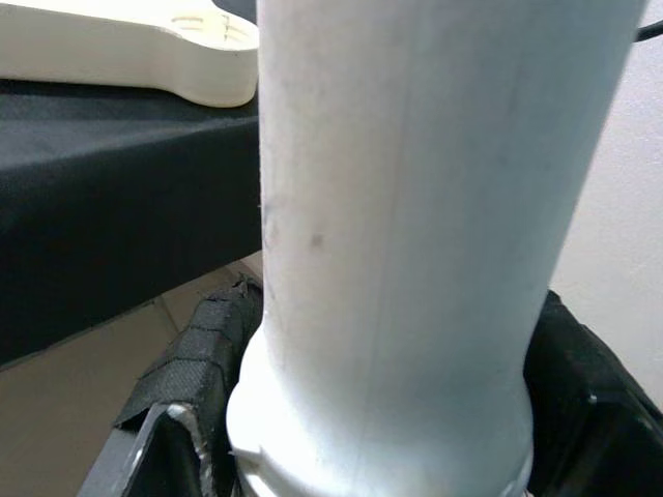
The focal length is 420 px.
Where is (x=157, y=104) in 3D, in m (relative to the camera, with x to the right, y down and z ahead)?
(-0.089, -0.073, 0.209)

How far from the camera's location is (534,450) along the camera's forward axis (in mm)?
67

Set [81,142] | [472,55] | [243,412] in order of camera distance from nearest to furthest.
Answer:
[472,55], [243,412], [81,142]

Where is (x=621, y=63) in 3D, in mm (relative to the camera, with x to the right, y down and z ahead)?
(30, -20, 44)

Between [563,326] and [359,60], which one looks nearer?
[359,60]

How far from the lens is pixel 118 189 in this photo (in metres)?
0.179

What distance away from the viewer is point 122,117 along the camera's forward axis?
0.190 metres

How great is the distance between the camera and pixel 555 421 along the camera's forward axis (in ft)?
0.209

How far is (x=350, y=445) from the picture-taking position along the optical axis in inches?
2.19

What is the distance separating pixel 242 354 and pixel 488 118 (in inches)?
2.21

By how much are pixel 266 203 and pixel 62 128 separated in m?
0.156

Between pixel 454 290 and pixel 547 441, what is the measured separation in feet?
0.113

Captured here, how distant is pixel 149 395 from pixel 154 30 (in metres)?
0.198

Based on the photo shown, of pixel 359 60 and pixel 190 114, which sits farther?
pixel 190 114

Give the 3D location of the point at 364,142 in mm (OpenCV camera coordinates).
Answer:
(3, -11, 45)

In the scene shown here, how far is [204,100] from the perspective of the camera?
0.220 metres

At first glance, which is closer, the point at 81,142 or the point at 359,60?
the point at 359,60

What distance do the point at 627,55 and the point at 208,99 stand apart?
209mm

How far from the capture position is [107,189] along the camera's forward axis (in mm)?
174

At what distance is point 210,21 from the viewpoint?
0.225 metres

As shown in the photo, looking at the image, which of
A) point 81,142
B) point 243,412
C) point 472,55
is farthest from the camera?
point 81,142

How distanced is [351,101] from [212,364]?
0.147 ft

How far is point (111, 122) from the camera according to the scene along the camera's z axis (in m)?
0.182
